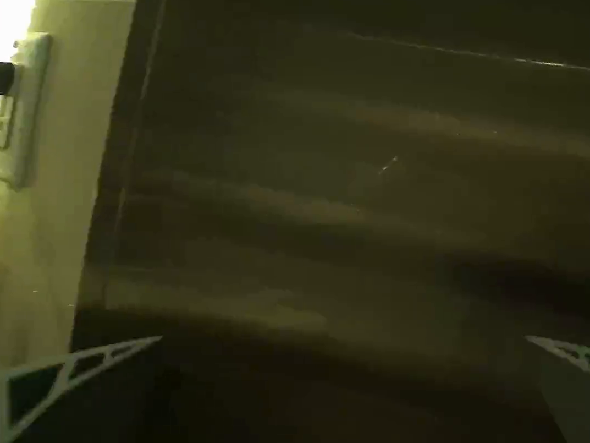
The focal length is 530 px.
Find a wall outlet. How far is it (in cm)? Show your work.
Position in the image: (6, 161)
Endpoints: (0, 179), (46, 34)
Apparent size = √((46 - 0)² + (179 - 34)²) = 152 px
True size ≈ 11.7 cm
Depth = focal length · true size / apparent size = 530 · 11.7 / 152 = 40.8 cm
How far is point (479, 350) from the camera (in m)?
0.258
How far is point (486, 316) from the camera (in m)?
0.257
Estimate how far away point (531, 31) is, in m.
0.253
